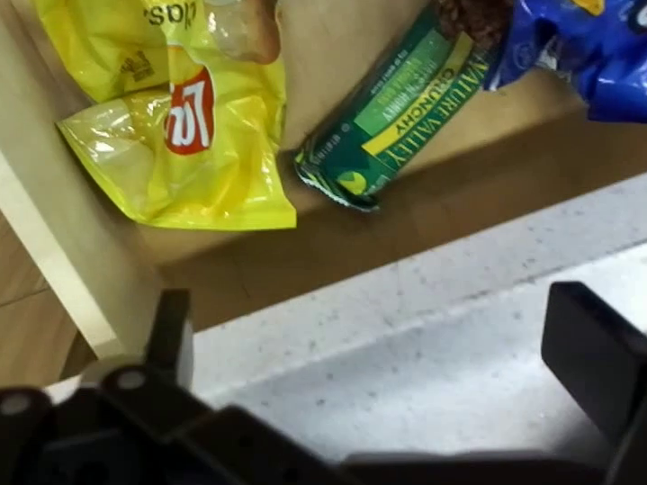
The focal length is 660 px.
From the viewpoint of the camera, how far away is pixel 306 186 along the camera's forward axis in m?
0.353

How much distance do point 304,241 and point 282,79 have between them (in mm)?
100

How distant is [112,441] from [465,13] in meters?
0.242

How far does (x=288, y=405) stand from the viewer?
21.9cm

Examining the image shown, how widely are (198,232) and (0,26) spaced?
0.149 m

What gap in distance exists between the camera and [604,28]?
0.809 ft

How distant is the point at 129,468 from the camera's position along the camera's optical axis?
11.4cm

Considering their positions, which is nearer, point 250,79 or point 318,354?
point 318,354

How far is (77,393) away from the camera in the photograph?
0.381 feet

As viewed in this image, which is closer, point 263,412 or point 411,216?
point 263,412

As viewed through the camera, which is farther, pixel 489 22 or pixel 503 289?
pixel 489 22

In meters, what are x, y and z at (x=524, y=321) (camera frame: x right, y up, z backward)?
(0.062, -0.025, -0.217)

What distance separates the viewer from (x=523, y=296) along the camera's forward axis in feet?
0.702

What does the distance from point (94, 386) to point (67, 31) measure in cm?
20.7

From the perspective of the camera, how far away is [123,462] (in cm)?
11.3

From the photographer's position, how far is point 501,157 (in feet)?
1.153

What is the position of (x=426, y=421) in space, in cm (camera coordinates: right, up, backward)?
(3.4, -6.0, -22.8)

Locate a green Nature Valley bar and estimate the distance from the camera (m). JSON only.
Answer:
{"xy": [397, 106], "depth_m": 0.309}
